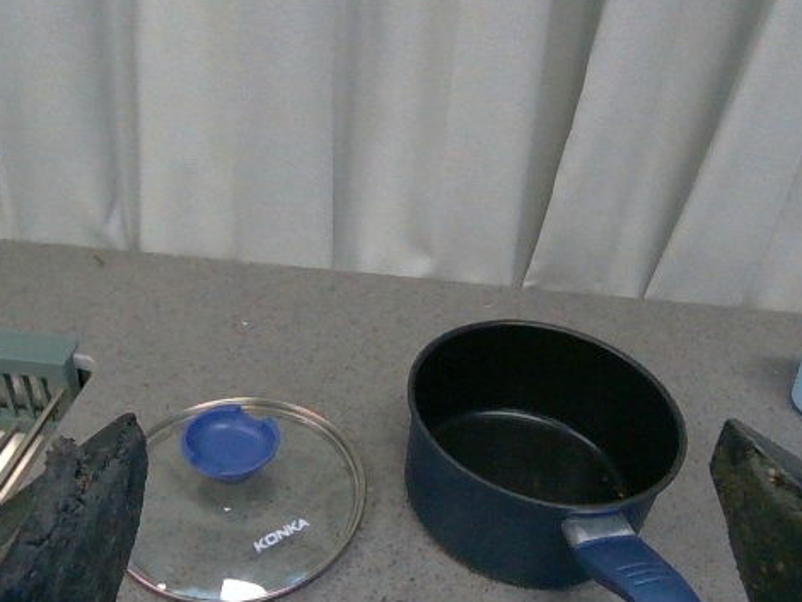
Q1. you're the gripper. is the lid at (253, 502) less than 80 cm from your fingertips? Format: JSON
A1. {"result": true}

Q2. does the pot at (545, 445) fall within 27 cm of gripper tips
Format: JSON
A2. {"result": false}

